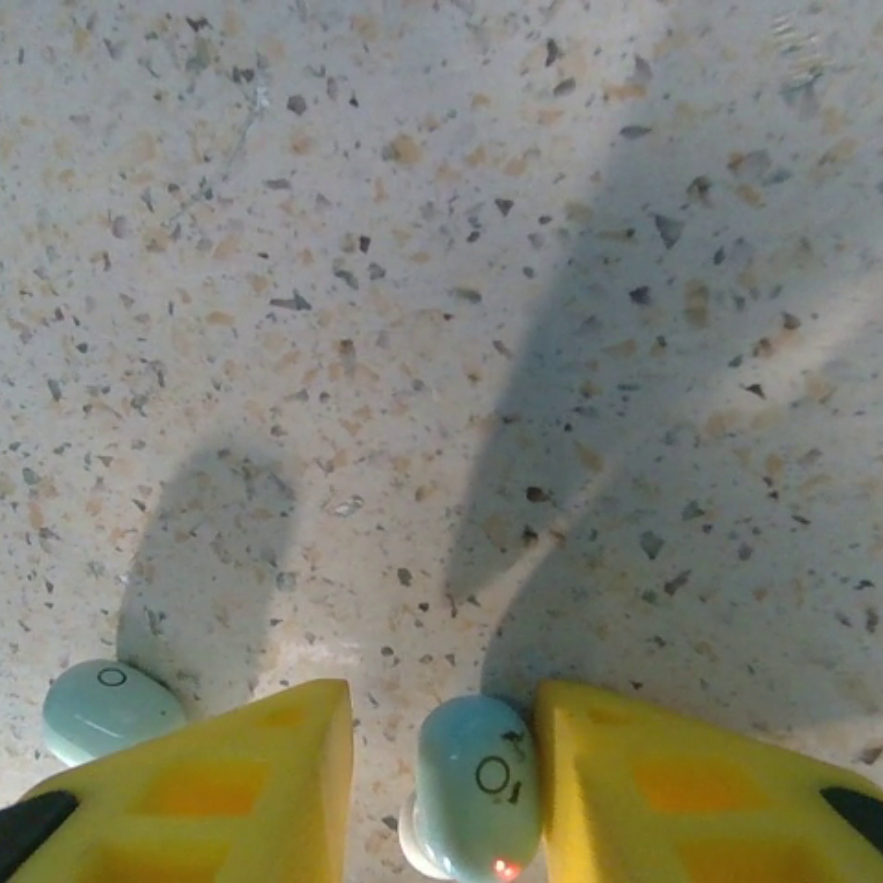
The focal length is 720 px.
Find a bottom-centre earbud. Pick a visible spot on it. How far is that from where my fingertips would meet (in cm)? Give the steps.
Where the fingertips would meet: pixel (442, 716), depth: about 9.3 cm
Bottom-centre earbud: pixel (471, 823), depth: about 8.4 cm
Ahead = object depth - fingertip depth = 8.4 - 9.3 = -0.9 cm
Right of the fingertips: about 0.3 cm
Down from the fingertips: about 0.9 cm
Total distance = sqrt(ahead^2 + right^2 + down^2) = sqrt((-0.9)^2 + 0.3^2 + 0.9^2) = 1.3 cm
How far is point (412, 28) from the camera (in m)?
0.077
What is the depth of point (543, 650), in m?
0.090
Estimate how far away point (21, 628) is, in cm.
12.0
